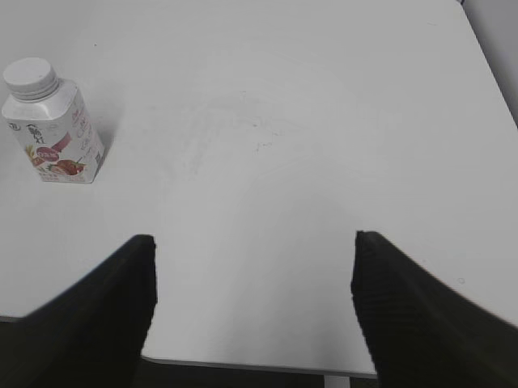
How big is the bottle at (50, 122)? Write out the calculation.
True size ≈ 12.9 cm
Edges: (19, 60), (81, 183)
Size in the image = √((81 − 19)² + (183 − 60)²) = 138 px
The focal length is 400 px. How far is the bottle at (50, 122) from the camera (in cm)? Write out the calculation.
Depth = focal length × true size ÷ size in the image = 400 × 12.9 ÷ 138 = 37.4 cm
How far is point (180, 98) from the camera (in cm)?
50.0
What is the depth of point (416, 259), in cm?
37.6
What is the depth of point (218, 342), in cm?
32.7
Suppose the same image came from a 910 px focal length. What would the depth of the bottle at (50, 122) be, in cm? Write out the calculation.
Depth = focal length × true size ÷ size in the image = 910 × 12.9 ÷ 138 = 85.1 cm
